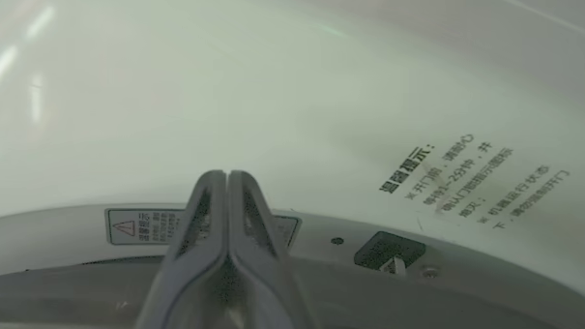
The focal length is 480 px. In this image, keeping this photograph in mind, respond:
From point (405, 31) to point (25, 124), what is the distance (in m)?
0.103

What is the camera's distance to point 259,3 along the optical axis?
0.335 feet

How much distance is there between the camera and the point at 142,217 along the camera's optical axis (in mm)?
153

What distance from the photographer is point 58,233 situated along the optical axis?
0.155 m

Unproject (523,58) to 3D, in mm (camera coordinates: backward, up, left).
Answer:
(-133, 28, -60)

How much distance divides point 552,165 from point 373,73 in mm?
61

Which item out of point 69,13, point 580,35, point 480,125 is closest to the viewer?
point 69,13

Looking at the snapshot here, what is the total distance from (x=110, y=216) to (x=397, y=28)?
0.341 feet

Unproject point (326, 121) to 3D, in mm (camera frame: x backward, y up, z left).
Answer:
(-127, 11, -9)

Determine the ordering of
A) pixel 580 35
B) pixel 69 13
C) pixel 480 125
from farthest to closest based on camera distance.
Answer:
pixel 580 35, pixel 480 125, pixel 69 13

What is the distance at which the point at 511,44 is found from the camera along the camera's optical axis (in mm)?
135

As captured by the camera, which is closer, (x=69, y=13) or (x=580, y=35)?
(x=69, y=13)

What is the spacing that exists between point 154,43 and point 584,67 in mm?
120

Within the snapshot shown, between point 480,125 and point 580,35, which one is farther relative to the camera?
point 580,35

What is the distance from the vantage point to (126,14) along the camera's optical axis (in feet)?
0.328

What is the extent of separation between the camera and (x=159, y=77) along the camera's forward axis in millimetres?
113

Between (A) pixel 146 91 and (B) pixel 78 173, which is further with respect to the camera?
(B) pixel 78 173

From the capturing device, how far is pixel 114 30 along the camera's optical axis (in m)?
0.103

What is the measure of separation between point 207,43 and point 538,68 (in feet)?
0.284

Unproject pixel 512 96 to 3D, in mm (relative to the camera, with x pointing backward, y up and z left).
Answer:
(-126, 17, -54)

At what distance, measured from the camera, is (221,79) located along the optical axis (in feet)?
0.378

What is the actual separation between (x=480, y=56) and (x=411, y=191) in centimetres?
4.4

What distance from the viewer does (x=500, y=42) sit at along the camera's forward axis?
0.133 metres
